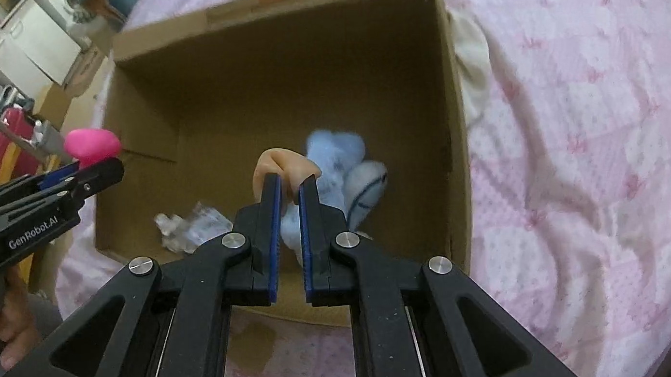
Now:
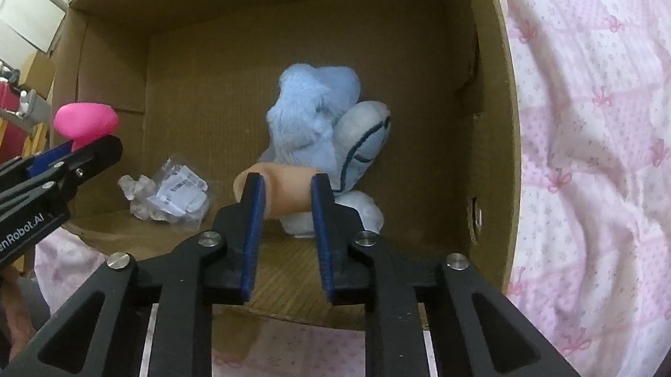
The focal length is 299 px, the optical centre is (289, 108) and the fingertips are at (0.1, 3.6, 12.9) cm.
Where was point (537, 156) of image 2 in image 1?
[515, 200]
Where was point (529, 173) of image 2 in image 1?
[507, 215]
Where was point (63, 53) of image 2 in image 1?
[106, 103]
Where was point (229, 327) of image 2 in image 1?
[248, 346]
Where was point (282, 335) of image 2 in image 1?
[295, 350]
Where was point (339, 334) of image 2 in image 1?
[343, 348]
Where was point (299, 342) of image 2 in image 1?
[309, 355]
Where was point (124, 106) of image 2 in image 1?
[159, 155]
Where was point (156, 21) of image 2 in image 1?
[190, 83]
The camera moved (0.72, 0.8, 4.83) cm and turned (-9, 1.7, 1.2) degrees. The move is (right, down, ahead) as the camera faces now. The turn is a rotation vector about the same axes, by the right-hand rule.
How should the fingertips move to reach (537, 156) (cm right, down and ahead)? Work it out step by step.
In image 1: (515, 200)
Lens distortion: too large to triangulate
Depth by eye ≈ 16.3 cm
Right of the camera ≈ 18.4 cm
Down from the camera ≈ 3.6 cm
Offset = (right, down, depth) - fingertips = (18.4, 3.6, 16.3) - (0.1, 3.6, 12.9) = (18.3, 0.0, 3.4) cm
Between the fingers? no
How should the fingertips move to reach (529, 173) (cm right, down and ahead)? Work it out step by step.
In image 1: (507, 215)
Lens distortion: too large to triangulate
Depth by eye ≈ 16.2 cm
Right of the camera ≈ 17.5 cm
Down from the camera ≈ 4.7 cm
Offset = (right, down, depth) - fingertips = (17.5, 4.7, 16.2) - (0.1, 3.6, 12.9) = (17.4, 1.1, 3.3) cm
Between the fingers? no
